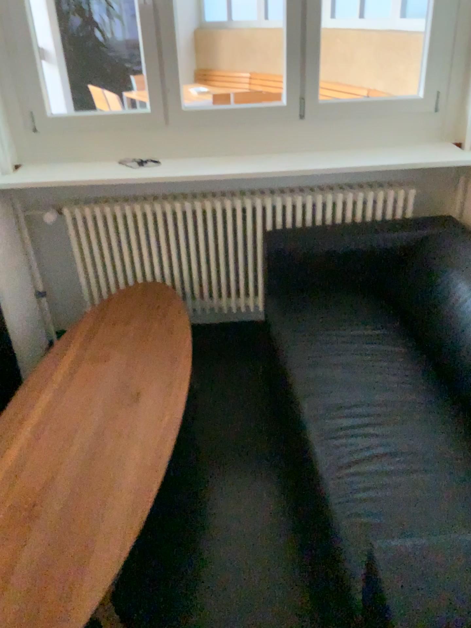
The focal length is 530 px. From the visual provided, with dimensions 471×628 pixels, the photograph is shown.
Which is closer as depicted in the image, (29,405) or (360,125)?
(29,405)

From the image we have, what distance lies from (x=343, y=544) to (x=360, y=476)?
0.61ft

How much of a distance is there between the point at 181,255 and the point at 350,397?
1244mm

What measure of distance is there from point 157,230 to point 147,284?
10.4 inches

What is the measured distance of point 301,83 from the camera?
2.34m

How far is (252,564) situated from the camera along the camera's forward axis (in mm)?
1633

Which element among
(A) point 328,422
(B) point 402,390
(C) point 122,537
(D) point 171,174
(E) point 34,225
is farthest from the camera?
(E) point 34,225

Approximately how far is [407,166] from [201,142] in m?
0.94

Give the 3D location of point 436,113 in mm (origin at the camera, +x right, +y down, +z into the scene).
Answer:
(939, -902, 2441)

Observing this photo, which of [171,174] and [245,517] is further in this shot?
[171,174]

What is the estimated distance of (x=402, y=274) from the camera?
2234 millimetres

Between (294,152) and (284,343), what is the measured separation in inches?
39.1

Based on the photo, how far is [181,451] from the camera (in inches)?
81.5

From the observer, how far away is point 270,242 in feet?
7.29

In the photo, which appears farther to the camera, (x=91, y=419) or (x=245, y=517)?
(x=245, y=517)

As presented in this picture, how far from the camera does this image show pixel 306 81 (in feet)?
7.66

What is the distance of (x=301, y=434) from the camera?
75.2 inches

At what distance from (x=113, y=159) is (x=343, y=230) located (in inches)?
44.7

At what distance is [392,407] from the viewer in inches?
63.9

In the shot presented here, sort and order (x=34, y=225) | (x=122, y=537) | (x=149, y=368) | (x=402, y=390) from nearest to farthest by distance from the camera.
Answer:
(x=122, y=537)
(x=402, y=390)
(x=149, y=368)
(x=34, y=225)

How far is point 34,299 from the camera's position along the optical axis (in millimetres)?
2469

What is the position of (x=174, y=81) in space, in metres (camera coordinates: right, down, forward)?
(-0.27, -1.00, 2.32)

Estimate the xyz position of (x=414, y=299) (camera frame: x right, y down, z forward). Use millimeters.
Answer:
(716, -31, 2090)
